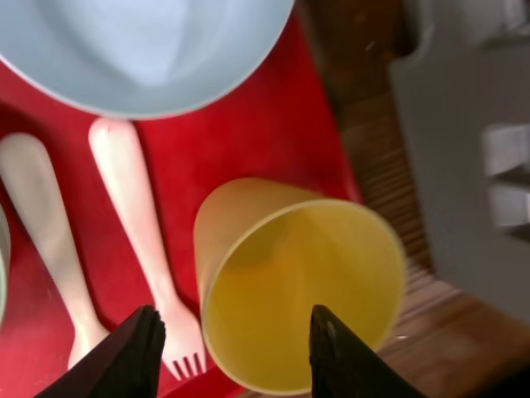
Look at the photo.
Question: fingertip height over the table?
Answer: I'd estimate 4.2 in.

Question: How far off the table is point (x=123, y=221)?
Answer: It's 0.0 in up.

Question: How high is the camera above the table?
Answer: It's 7.4 in up.

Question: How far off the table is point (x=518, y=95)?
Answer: It's 2.7 in up.

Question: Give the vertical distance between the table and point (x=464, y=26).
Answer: It's 1.9 in up.

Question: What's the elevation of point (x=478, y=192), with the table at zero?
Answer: It's 1.6 in up.

